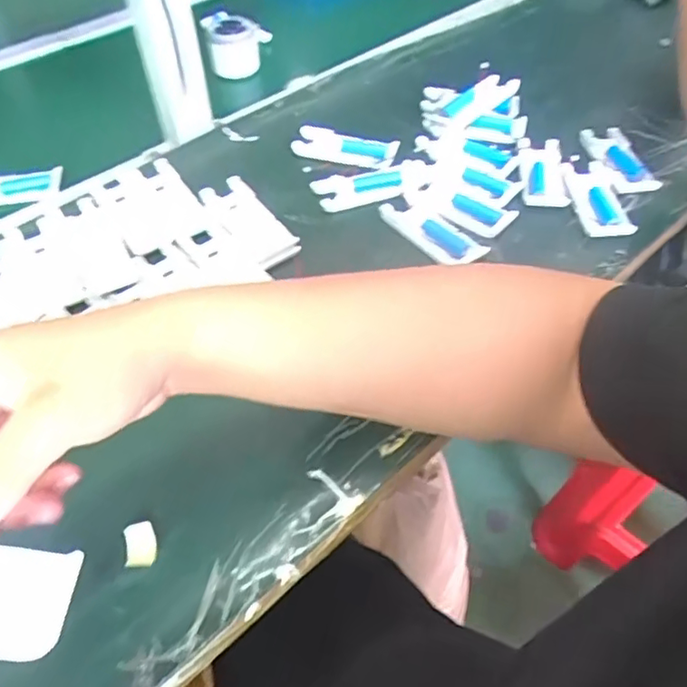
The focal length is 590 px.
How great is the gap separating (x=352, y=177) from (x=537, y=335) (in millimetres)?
315

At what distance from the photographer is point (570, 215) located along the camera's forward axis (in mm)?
544

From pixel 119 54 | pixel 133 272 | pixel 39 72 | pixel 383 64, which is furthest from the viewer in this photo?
pixel 39 72

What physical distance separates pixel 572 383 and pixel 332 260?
0.24 meters

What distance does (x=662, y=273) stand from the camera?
2.222 ft

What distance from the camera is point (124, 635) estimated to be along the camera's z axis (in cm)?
33.2

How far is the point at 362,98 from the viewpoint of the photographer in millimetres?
690

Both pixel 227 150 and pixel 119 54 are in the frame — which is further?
pixel 119 54

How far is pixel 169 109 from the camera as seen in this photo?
23.52 inches

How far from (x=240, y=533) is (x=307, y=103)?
0.49 m

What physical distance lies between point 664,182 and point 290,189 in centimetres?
36.5

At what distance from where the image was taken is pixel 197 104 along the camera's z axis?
597 millimetres

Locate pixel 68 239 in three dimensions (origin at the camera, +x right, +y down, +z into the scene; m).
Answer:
(-0.244, -0.092, 0.523)

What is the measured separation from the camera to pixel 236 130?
2.059ft

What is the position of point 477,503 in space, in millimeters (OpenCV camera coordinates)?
(249, 298, 1095)

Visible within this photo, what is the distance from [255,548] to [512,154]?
0.45m

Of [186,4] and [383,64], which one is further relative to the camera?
[383,64]

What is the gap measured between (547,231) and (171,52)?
385 mm

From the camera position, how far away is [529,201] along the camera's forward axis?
55.9 cm

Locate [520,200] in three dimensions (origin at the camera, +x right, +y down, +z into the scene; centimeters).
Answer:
(16.7, -13.5, 55.6)

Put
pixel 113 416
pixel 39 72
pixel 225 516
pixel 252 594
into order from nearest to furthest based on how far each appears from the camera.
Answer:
pixel 113 416, pixel 252 594, pixel 225 516, pixel 39 72

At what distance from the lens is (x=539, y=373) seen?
34.6cm
